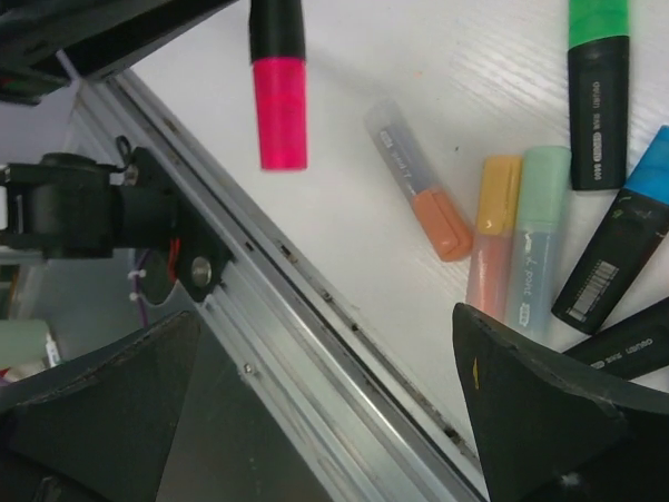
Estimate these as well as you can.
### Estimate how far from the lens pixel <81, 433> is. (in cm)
8.2 centimetres

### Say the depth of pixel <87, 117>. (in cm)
59.3 centimetres

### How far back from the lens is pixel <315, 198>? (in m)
0.353 metres

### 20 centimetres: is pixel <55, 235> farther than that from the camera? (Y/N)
Y

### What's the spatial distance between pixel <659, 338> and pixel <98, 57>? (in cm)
25.8 centimetres

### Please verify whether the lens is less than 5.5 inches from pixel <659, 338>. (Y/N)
N

